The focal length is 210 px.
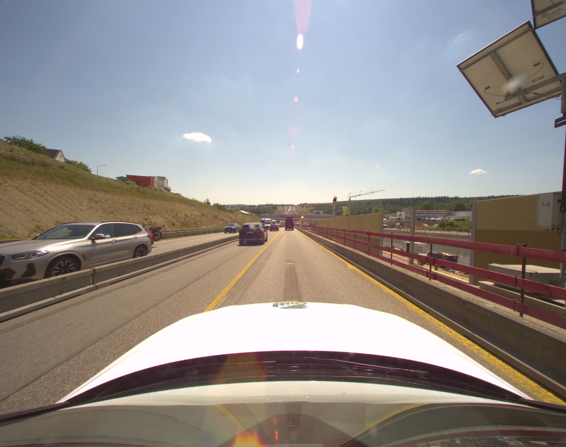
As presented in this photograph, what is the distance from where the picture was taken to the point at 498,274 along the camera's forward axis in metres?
3.57

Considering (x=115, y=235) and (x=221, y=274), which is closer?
(x=221, y=274)

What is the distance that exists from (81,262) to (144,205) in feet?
103

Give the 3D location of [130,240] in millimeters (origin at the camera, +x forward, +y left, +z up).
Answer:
(8074, 5968, -688)

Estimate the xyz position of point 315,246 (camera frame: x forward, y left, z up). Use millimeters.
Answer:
(13980, -1912, -1593)

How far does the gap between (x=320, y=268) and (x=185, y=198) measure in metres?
56.1

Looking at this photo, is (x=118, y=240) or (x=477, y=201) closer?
(x=118, y=240)

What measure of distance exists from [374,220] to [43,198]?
30382 mm

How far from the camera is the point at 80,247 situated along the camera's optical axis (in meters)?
5.99

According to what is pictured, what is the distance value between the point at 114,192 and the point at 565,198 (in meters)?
39.5

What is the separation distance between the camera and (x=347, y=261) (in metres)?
8.36

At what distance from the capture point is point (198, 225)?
40.5 metres

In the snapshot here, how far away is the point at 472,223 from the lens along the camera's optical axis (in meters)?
9.77

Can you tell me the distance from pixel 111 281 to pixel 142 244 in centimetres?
325

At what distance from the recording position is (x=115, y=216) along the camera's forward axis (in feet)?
78.4

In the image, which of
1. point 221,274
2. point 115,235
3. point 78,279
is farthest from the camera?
point 115,235

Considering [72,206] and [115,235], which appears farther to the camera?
[72,206]

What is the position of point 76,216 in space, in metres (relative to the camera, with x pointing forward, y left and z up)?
(19.15, 18.98, 0.53)

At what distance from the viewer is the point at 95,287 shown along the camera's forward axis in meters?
5.02

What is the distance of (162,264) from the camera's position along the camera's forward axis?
7653 mm

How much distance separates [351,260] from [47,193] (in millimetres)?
27459

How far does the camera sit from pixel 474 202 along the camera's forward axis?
9.70 m

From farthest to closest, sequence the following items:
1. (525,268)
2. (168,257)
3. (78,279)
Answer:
(168,257), (78,279), (525,268)
